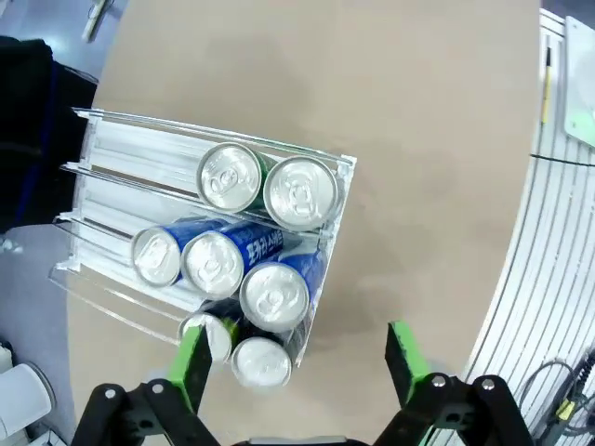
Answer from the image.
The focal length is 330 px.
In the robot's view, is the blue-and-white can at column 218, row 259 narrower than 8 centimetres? Yes
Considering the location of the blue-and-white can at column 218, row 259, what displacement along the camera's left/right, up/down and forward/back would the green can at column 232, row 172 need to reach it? Left: 1.3 centimetres, down: 6.4 centimetres and forward: 0.8 centimetres
